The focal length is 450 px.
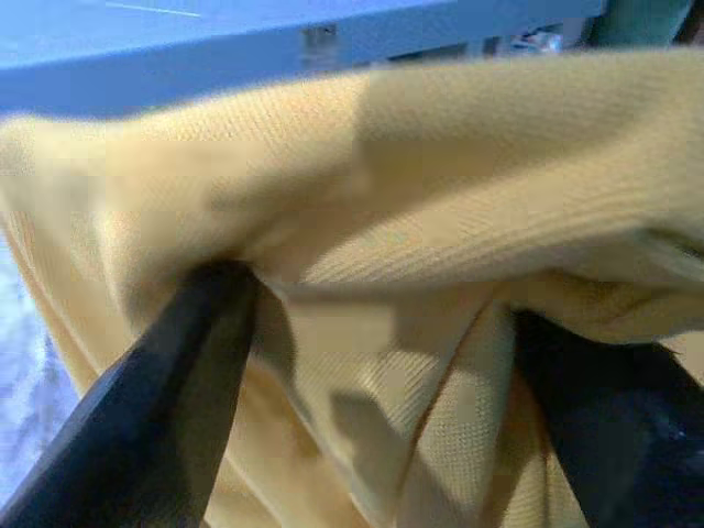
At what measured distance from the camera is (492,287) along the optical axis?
0.071 m

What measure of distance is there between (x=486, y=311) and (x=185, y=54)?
315 mm

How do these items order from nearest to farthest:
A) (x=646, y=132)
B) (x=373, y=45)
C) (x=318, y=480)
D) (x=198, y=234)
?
(x=646, y=132) < (x=198, y=234) < (x=318, y=480) < (x=373, y=45)

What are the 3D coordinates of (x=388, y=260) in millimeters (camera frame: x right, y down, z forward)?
(5, 0, 66)

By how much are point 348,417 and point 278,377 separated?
0.73 inches

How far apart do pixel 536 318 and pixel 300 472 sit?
77mm

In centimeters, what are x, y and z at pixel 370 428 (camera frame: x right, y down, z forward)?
(0.3, 3.3, 9.0)

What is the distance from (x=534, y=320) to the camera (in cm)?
8.1

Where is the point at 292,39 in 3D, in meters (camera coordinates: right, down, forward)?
(-0.050, -0.172, 0.345)

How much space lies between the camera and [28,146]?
88 millimetres

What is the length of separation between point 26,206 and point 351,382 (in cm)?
8.1

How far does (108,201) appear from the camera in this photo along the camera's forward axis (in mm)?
78

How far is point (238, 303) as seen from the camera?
8.2cm

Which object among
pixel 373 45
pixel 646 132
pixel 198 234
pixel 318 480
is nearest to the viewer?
pixel 646 132

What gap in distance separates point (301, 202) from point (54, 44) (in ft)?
1.097

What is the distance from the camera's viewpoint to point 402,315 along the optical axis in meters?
0.078

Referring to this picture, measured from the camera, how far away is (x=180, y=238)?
7.5cm

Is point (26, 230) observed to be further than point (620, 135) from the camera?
Yes

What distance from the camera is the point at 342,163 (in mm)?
61

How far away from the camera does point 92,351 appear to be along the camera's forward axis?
0.398ft

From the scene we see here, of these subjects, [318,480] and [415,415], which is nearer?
[415,415]

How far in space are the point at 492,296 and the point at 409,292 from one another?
0.013 meters

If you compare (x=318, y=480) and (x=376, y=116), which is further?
(x=318, y=480)
